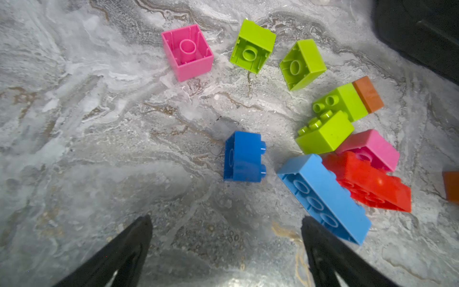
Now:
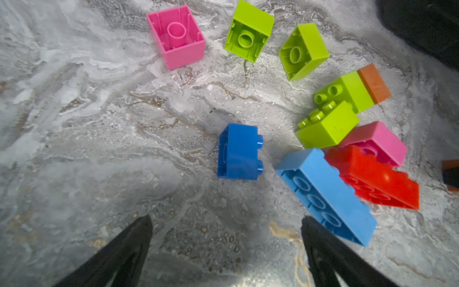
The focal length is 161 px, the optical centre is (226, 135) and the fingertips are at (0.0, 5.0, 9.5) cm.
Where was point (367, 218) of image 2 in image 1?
[361, 219]
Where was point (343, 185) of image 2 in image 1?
[340, 188]
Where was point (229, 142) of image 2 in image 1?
[235, 148]
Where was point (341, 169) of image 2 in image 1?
[338, 173]
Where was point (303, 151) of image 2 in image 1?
[303, 157]
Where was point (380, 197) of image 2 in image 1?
[375, 200]
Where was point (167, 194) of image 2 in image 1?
[178, 195]
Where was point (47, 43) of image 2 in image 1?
[72, 58]
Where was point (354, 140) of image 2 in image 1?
[350, 147]
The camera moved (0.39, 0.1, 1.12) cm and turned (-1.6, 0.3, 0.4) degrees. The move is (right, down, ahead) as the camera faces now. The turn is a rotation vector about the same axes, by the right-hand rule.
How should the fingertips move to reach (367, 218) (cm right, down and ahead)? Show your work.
Same point in image 1: (361, 219)
Lens distortion: small
With the camera's turn undone = (361, 219) rotated by (1.6, -0.3, -0.4) degrees = (358, 212)
Shift in x = 358 - 367 = -9 px, too small to triangulate
Depth by eye: about 10.7 cm
Right of the camera: about 9.4 cm
Down from the camera: about 5.2 cm
From the fingertips = (right, down, depth) - fingertips = (9.4, 5.2, 10.7) - (0.0, 5.0, 9.5) = (9.4, 0.2, 1.2) cm
Would closing now pinch that exact spot? no
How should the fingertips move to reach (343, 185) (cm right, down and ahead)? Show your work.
Same point in image 1: (340, 188)
Lens distortion: small
With the camera's turn undone = (340, 188) rotated by (1.6, -0.3, -0.4) degrees = (338, 182)
Shift in x = 338 - 343 = -5 px, too small to triangulate
Depth by eye: about 10.8 cm
Right of the camera: about 7.9 cm
Down from the camera: about 3.1 cm
From the fingertips = (right, down, depth) - fingertips = (7.9, 3.1, 10.8) - (0.0, 5.0, 9.5) = (7.9, -1.9, 1.3) cm
Would closing now pinch that exact spot? no
